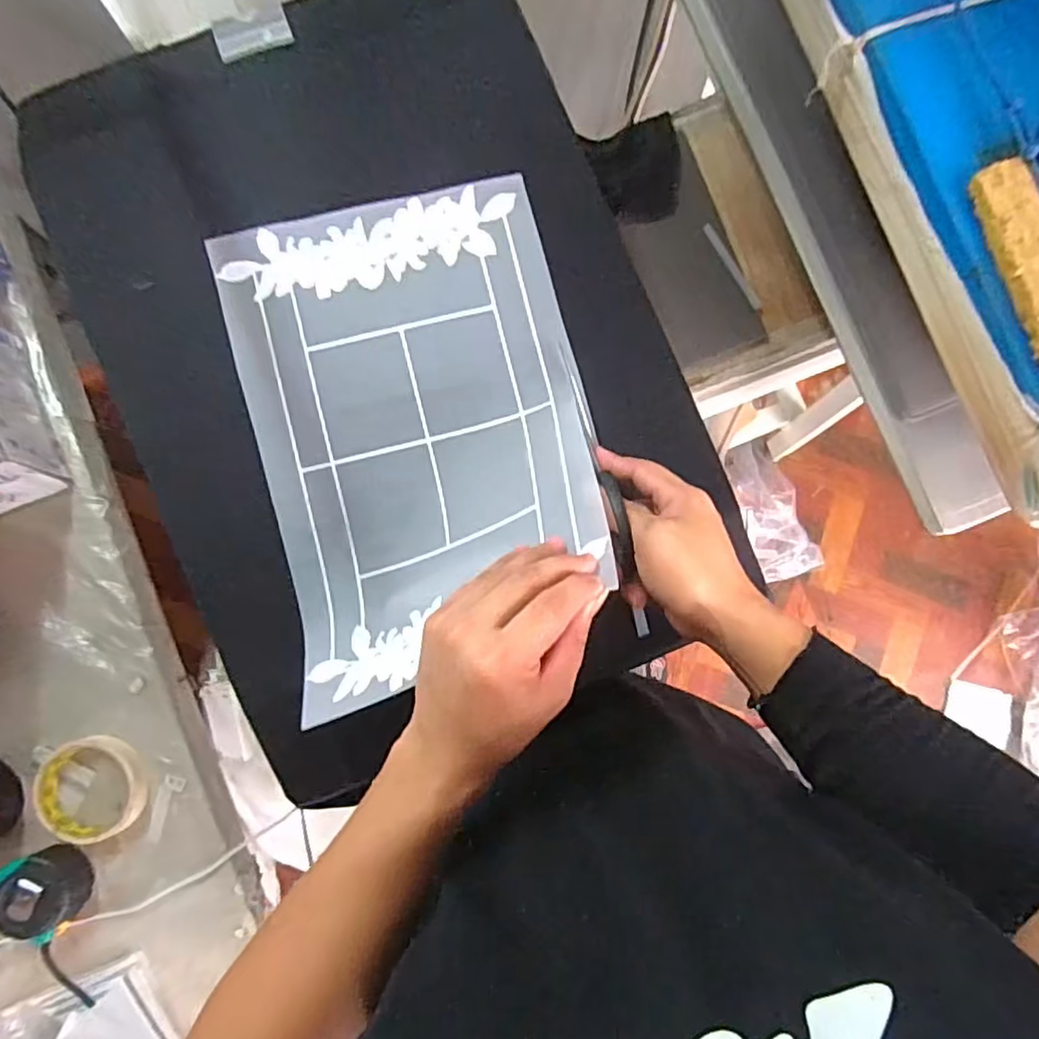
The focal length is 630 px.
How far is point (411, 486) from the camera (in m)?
0.395
